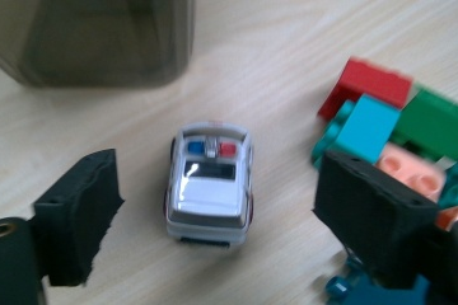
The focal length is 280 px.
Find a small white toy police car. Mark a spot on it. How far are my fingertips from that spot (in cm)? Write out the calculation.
Where the fingertips would meet: at (218, 168), depth ~ 11.2 cm
Small white toy police car: at (209, 197), depth ~ 10.7 cm
Forward = object depth - fingertip depth = 10.7 - 11.2 = -0.5 cm
Right of the fingertips ~ -0.4 cm
Down from the fingertips ~ 1.1 cm
Total distance = sqrt(forward**2 + right**2 + down**2) = sqrt((-0.5)**2 + (-0.4)**2 + 1.1**2) = 1.3 cm
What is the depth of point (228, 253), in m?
0.136
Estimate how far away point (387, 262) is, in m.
0.066
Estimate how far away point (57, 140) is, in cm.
16.9
